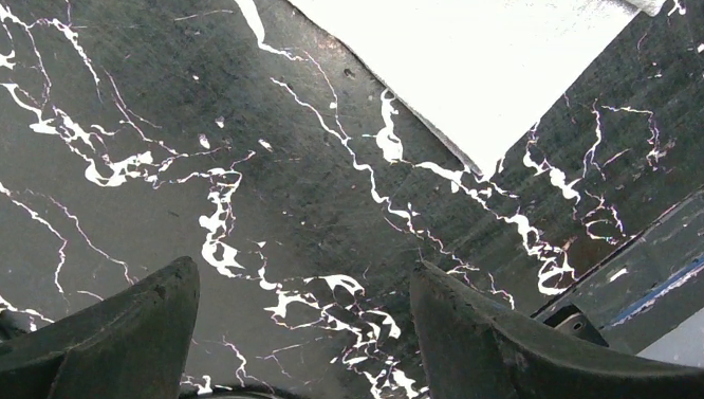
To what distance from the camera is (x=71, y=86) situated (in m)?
0.180

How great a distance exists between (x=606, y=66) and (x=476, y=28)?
83mm

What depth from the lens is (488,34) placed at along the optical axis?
8.74 inches

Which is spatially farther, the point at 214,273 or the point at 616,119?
the point at 616,119

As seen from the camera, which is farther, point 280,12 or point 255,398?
point 255,398

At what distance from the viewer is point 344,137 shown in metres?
0.227

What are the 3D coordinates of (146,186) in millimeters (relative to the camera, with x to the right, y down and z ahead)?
(-98, -6, 209)

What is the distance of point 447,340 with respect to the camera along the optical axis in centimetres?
11.2

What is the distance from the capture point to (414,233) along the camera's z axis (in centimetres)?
27.0

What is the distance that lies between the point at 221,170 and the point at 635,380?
194mm

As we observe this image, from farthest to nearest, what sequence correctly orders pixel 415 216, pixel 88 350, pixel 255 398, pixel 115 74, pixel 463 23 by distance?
pixel 255 398
pixel 415 216
pixel 463 23
pixel 115 74
pixel 88 350

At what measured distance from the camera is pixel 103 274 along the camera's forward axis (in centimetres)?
22.5

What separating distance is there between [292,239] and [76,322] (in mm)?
164

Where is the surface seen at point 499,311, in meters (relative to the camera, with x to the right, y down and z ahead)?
(0.032, 0.024, 0.101)

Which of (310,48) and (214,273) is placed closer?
(310,48)

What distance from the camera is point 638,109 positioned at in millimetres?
274

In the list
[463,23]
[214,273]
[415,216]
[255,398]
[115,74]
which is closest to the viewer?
[115,74]

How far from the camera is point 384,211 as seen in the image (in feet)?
0.841

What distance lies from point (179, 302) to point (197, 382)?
7.34 inches

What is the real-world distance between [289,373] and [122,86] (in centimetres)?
20.6

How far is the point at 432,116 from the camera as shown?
235 millimetres

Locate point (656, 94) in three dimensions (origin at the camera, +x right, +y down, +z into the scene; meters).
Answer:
(0.170, -0.058, 0.272)

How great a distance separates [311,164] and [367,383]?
18.0cm
